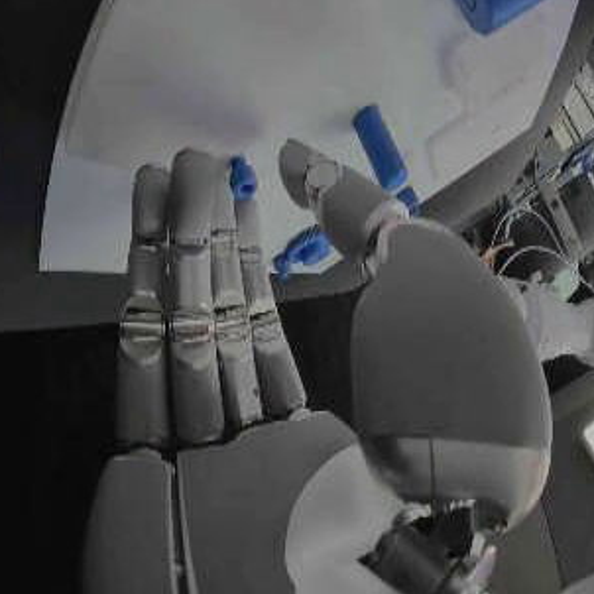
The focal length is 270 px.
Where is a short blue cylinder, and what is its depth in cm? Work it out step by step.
Pixel: (386, 160)
Edges: (363, 108), (398, 187)
Span in the image = √((398 - 363)² + (187 - 108)²) = 86 px
Physical span ≈ 4.1 cm
Depth = focal length · physical span / span in the image = 270 · 4.1 / 86 = 12.9 cm
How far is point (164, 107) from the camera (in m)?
0.092
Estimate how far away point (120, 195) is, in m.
0.121
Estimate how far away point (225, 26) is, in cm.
7.9
